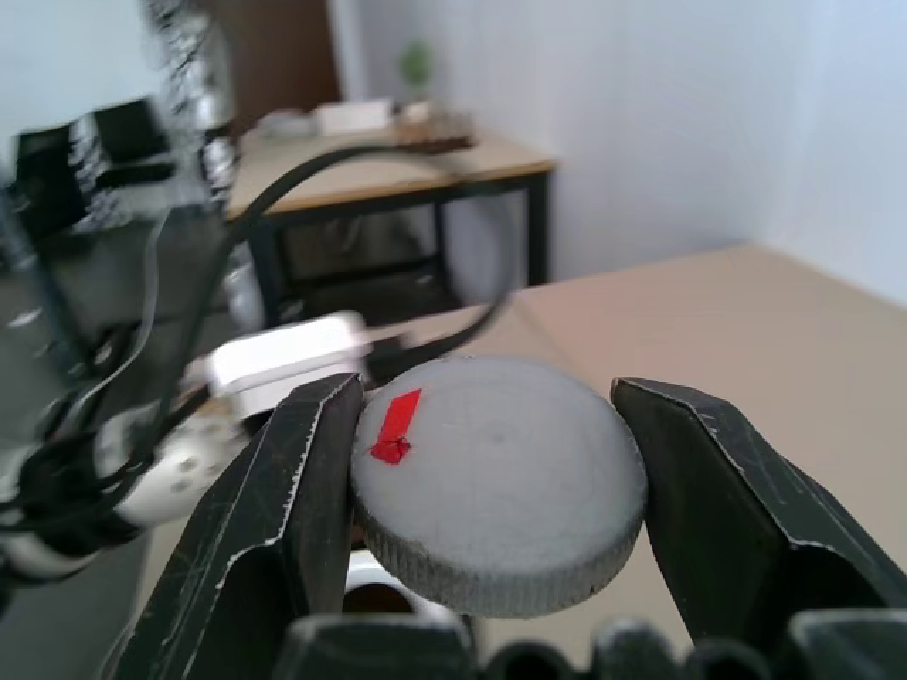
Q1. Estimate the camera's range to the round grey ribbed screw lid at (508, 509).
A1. 78 millimetres

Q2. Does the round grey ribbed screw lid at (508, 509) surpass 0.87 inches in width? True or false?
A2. true

